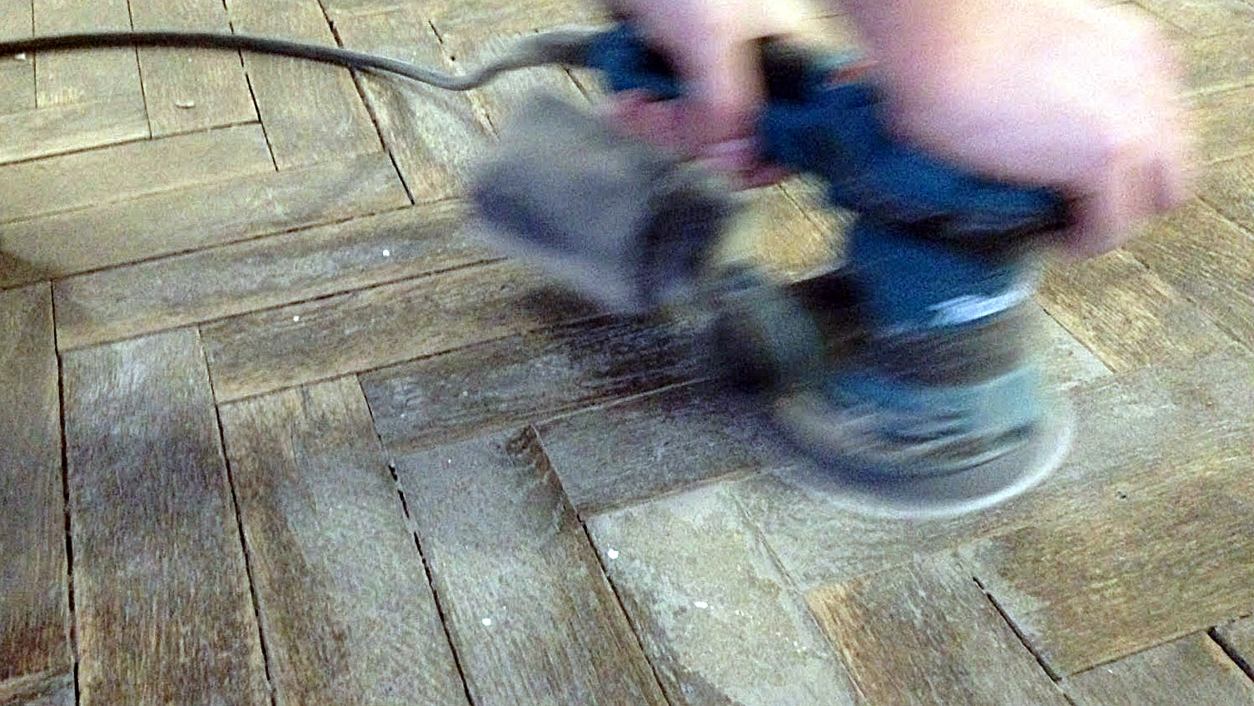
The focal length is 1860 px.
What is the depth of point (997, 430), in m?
0.90
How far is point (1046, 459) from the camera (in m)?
0.93
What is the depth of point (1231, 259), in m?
1.06
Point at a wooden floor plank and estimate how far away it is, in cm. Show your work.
Position in the image: (260, 274)
Edge pixels: (61, 315), (470, 243)
Size in pixels = √((470 − 61)² + (315 − 243)²) = 415 px
True size ≈ 24.0 cm
Distance from the camera = focal length × true size ÷ size in pixels = 1860 × 24.0 ÷ 415 = 107.6 cm
